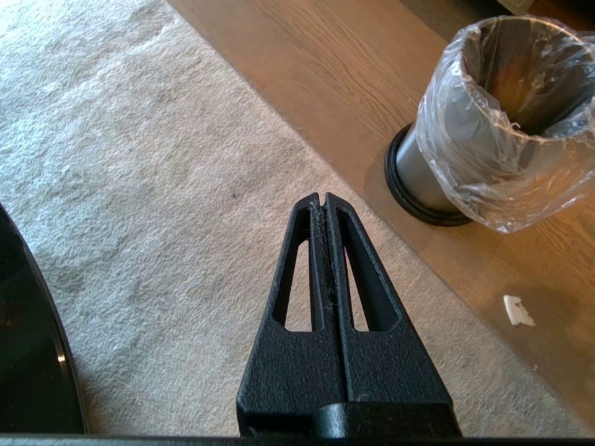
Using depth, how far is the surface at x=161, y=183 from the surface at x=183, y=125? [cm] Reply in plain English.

It comes to 13.3 cm.

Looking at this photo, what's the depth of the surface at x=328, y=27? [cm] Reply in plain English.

Maybe 92.8 cm.

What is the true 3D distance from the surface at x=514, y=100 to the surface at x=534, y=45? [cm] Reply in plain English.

Approximately 7.7 cm.

